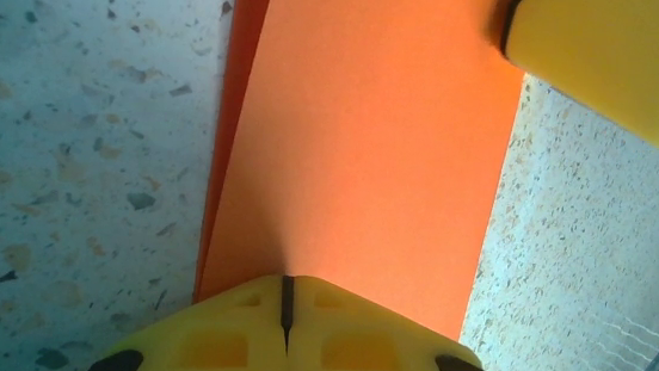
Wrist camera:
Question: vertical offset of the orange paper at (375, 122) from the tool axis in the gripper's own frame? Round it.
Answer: up 3 cm

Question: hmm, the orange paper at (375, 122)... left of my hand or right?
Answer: right

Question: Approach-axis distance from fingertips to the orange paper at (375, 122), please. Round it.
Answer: roughly 2 cm

